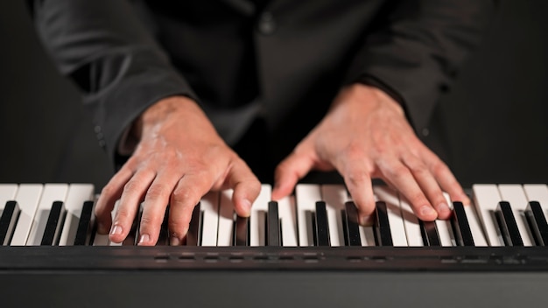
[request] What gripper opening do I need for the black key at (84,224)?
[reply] About 1.1 cm, judging by the image.
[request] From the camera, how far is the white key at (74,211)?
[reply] Looks like 104.1 cm.
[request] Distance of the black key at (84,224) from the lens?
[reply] Roughly 101.0 cm from the viewpoint.
